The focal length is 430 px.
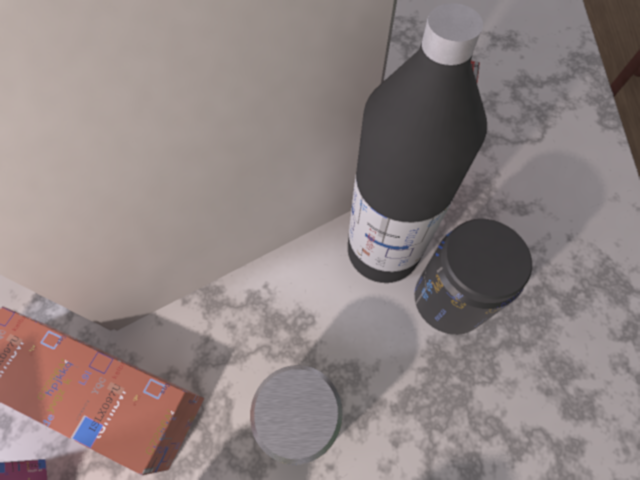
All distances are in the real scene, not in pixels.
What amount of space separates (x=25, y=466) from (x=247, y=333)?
9.10 inches

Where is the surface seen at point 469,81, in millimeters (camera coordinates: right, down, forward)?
(90, -96, 262)

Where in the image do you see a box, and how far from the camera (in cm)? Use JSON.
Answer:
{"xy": [92, 395], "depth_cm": 38.7}

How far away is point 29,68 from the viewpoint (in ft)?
0.68

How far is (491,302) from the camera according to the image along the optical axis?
37.1 centimetres

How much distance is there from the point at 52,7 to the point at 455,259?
0.32 m

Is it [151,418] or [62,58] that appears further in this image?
[151,418]

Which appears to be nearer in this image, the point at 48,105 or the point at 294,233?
the point at 48,105

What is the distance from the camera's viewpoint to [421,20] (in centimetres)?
68.3

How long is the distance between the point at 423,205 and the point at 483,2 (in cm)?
54.1

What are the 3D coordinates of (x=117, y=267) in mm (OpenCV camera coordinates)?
(-178, 24, 380)

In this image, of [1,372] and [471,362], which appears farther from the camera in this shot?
[471,362]

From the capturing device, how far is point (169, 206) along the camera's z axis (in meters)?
0.35

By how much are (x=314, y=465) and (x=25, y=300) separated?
37.2 centimetres

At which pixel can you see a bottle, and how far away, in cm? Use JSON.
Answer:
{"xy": [416, 147], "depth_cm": 28.2}

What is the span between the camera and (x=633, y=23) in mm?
1554

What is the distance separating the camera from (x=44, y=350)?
0.40 m

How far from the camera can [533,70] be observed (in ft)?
2.09

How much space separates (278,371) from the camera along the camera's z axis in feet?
1.17
